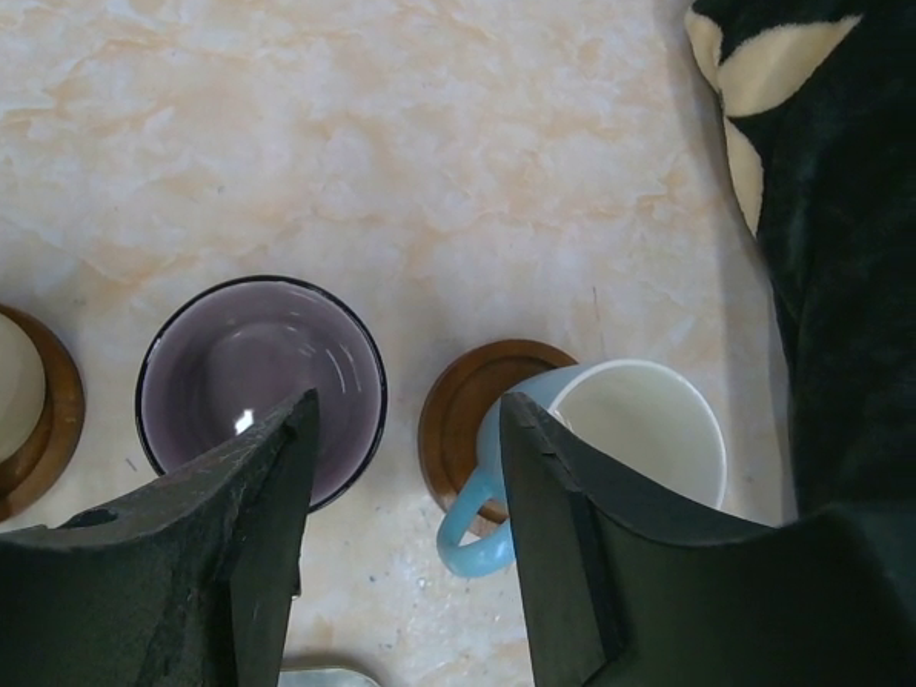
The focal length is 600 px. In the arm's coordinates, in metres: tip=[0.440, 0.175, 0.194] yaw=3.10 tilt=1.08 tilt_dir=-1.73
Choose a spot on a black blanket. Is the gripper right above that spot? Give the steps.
Black blanket: pixel (801, 33)
Going straight down, the gripper lands at: (365, 418)
Offset right in the image ≈ 0.230 m
Offset up in the image ≈ 0.207 m
Image right, in the arm's axes = (cos(yaw), sin(yaw)) = (cos(3.10), sin(3.10)) = (-0.999, 0.042)
Image up, in the arm's axes = (-sin(yaw), cos(yaw)) = (-0.042, -0.999)
Move = offset right * image right + offset up * image up = 0.230 * (-0.999, 0.042) + 0.207 * (-0.042, -0.999) = (-0.238, -0.197) m
Goal = tip + move = (0.440, 0.175) + (-0.238, -0.197) = (0.202, -0.022) m
Length of the move = sqrt((-0.238)^2 + (-0.197)^2) = 0.309 m
Lined up (within 0.02 m)? 0.309 >= 0.02, so no
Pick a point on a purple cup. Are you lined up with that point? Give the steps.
Purple cup: pixel (262, 340)
Going straight down, the gripper lands at: (365, 418)
Offset right in the image ≈ -0.042 m
Offset up in the image ≈ 0.040 m
Image right, in the arm's axes = (cos(yaw), sin(yaw)) = (cos(3.10), sin(3.10)) = (-0.999, 0.042)
Image up, in the arm's axes = (-sin(yaw), cos(yaw)) = (-0.042, -0.999)
Move = offset right * image right + offset up * image up = -0.042 * (-0.999, 0.042) + 0.040 * (-0.042, -0.999) = (0.040, -0.042) m
Goal = tip + move = (0.440, 0.175) + (0.040, -0.042) = (0.480, 0.133) m
Length of the move = sqrt(0.040^2 + (-0.042)^2) = 0.058 m
Lined up (within 0.02 m)? 0.058 >= 0.02, so no
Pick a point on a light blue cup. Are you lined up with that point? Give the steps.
Light blue cup: pixel (633, 409)
Going straight down, the gripper lands at: (365, 418)
Offset right in the image ≈ 0.124 m
Offset up in the image ≈ 0.006 m
Image right, in the arm's axes = (cos(yaw), sin(yaw)) = (cos(3.10), sin(3.10)) = (-0.999, 0.042)
Image up, in the arm's axes = (-sin(yaw), cos(yaw)) = (-0.042, -0.999)
Move = offset right * image right + offset up * image up = 0.124 * (-0.999, 0.042) + 0.006 * (-0.042, -0.999) = (-0.124, -0.001) m
Goal = tip + move = (0.440, 0.175) + (-0.124, -0.001) = (0.316, 0.174) m
Length of the move = sqrt((-0.124)^2 + (-0.001)^2) = 0.124 m
Lined up (within 0.02 m)? 0.124 >= 0.02, so no
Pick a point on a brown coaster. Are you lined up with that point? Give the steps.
Brown coaster: pixel (483, 372)
Going straight down, the gripper lands at: (365, 418)
Offset right in the image ≈ 0.073 m
Offset up in the image ≈ 0.029 m
Image right, in the arm's axes = (cos(yaw), sin(yaw)) = (cos(3.10), sin(3.10)) = (-0.999, 0.042)
Image up, in the arm's axes = (-sin(yaw), cos(yaw)) = (-0.042, -0.999)
Move = offset right * image right + offset up * image up = 0.073 * (-0.999, 0.042) + 0.029 * (-0.042, -0.999) = (-0.074, -0.026) m
Goal = tip + move = (0.440, 0.175) + (-0.074, -0.026) = (0.366, 0.149) m
Length of the move = sqrt((-0.074)^2 + (-0.026)^2) = 0.078 m
Lined up (within 0.02 m)? 0.078 >= 0.02, so no
